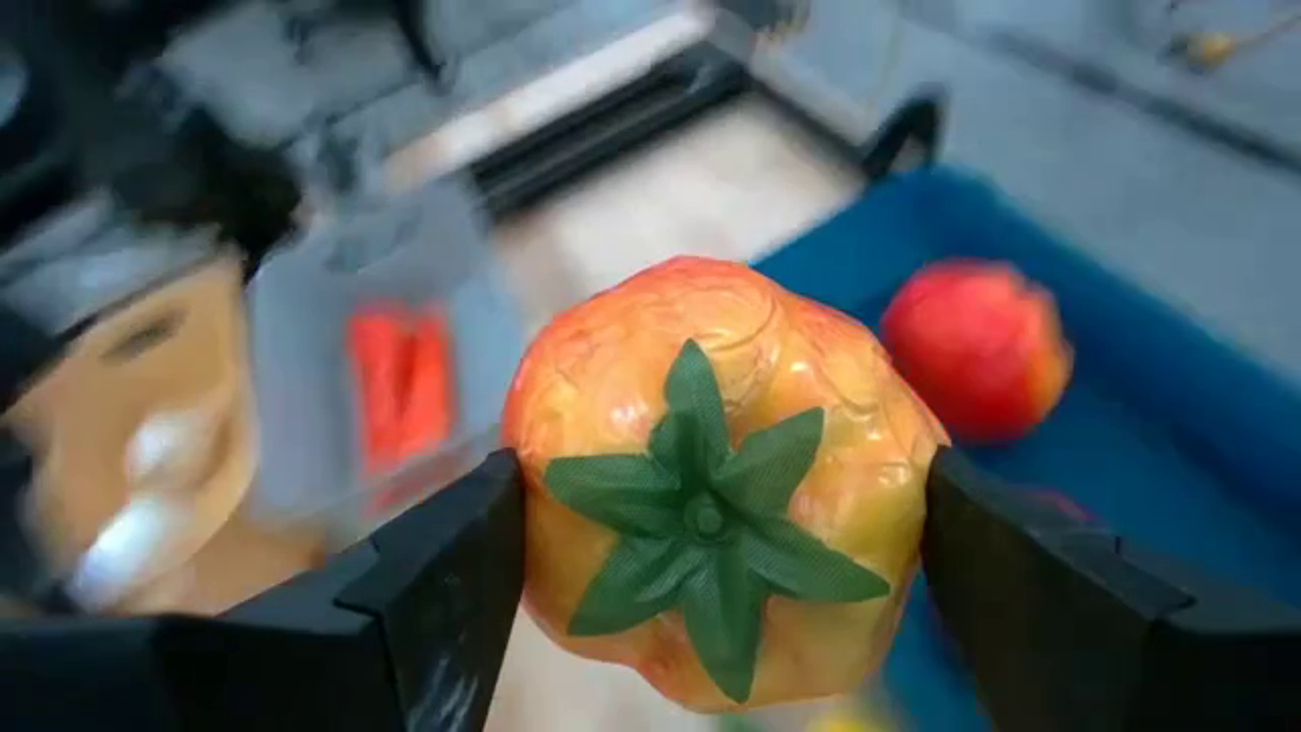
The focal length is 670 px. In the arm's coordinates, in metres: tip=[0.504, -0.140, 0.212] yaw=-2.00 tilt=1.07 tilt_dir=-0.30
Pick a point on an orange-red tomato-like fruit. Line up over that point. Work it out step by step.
Orange-red tomato-like fruit: at (710, 489)
Going straight down, the gripper lands at: (725, 483)
Error right in the image ≈ 0.000 m
Error up in the image ≈ -0.008 m
Image right, in the arm's axes = (cos(yaw), sin(yaw)) = (cos(-2.00), sin(-2.00)) = (-0.416, -0.909)
Image up, in the arm's axes = (-sin(yaw), cos(yaw)) = (0.909, -0.416)
Move = error right · image right + error up · image up = 0.000 · (-0.416, -0.909) + (-0.008) · (0.909, -0.416) = (-0.007, 0.003) m
Target = tip + move = (0.504, -0.140) + (-0.007, 0.003) = (0.497, -0.137) m
Distance to move = √((-0.007)² + 0.003²) = 0.008 m
Lined up already (within 0.02 m)? 0.008 < 0.02, so yes
